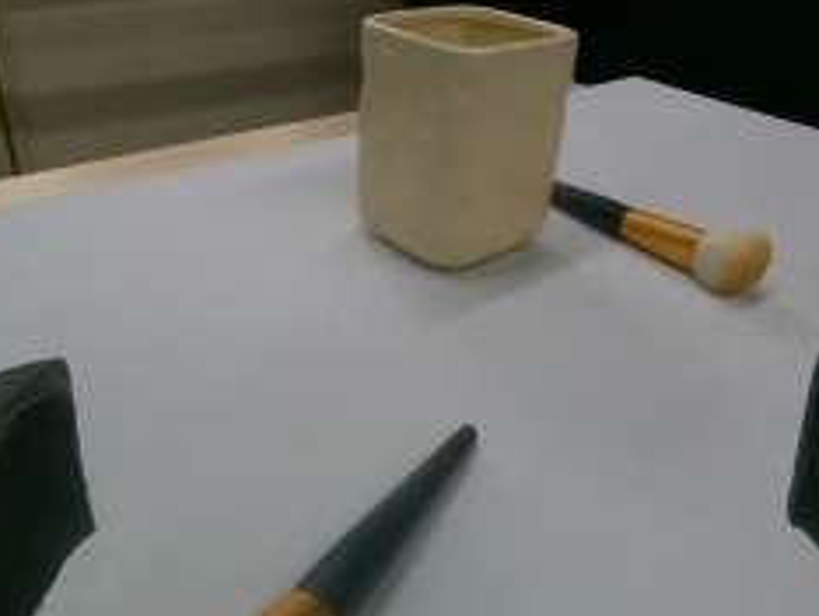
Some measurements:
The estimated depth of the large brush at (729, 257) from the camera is 360mm.
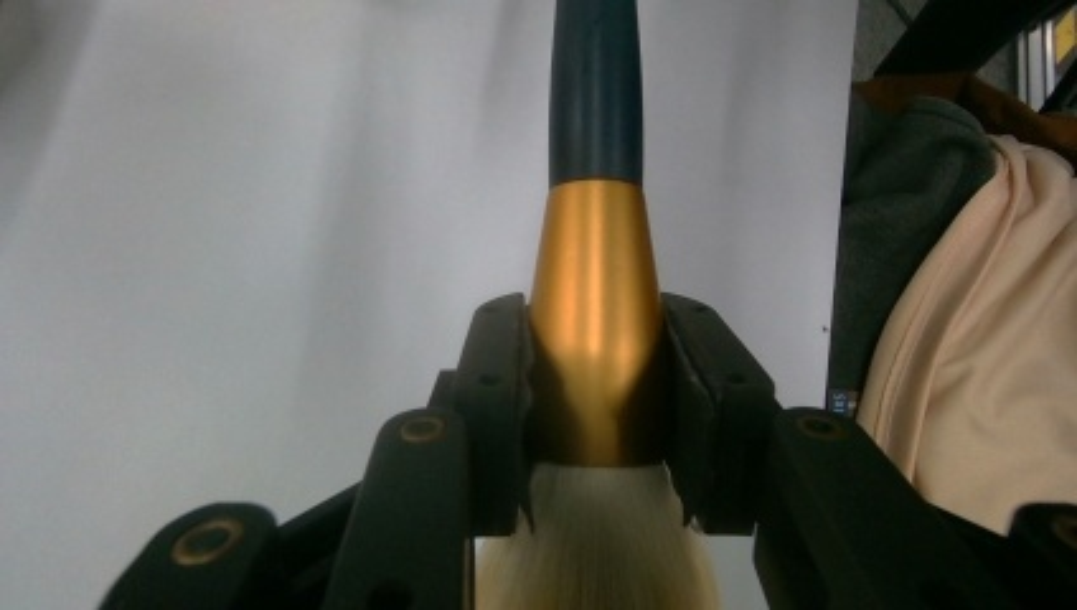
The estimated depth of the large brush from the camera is 70mm.
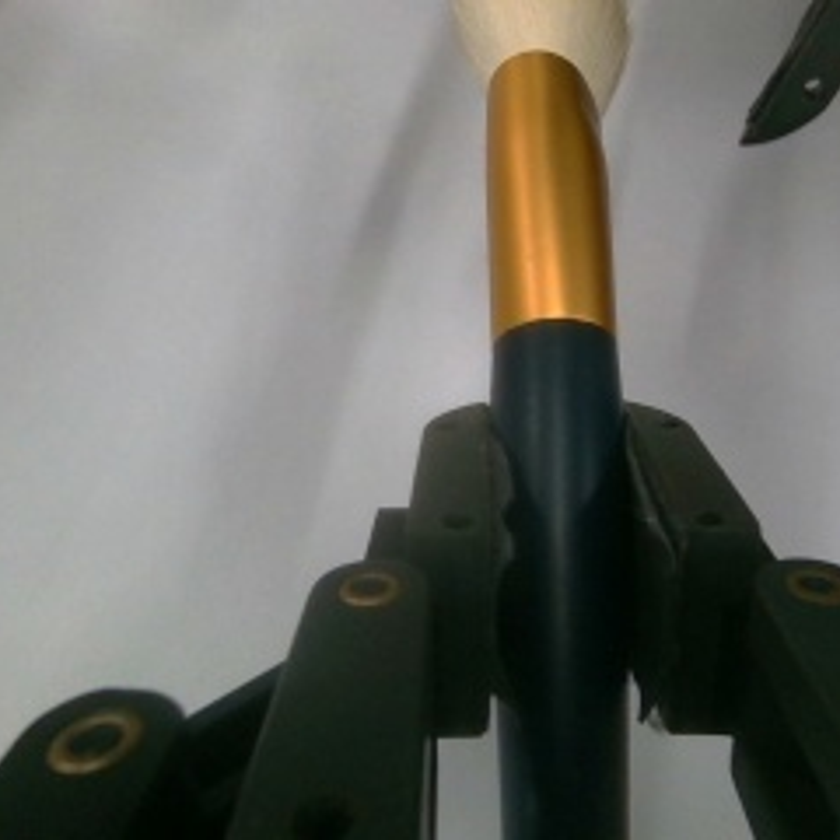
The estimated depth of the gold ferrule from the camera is 94mm.
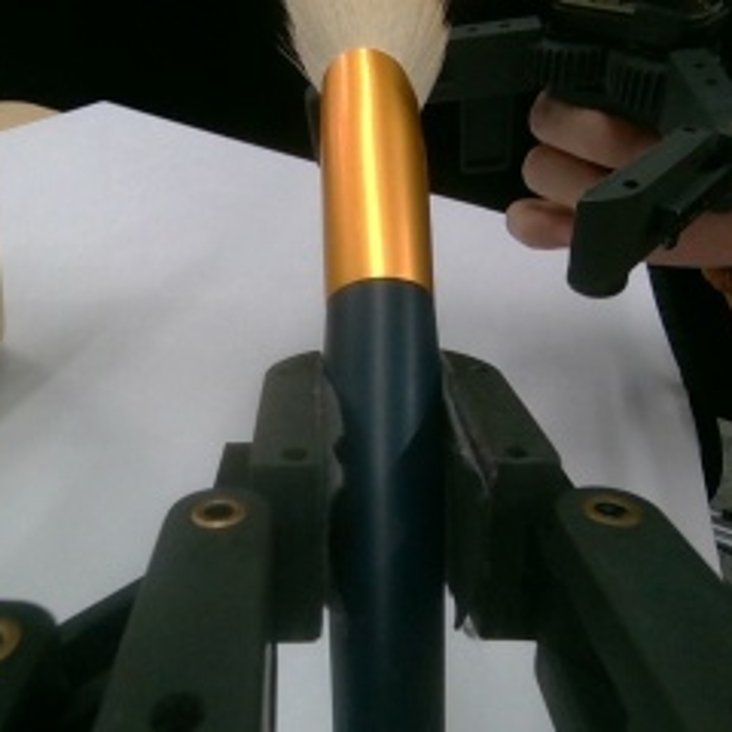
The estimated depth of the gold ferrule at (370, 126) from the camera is 95mm.
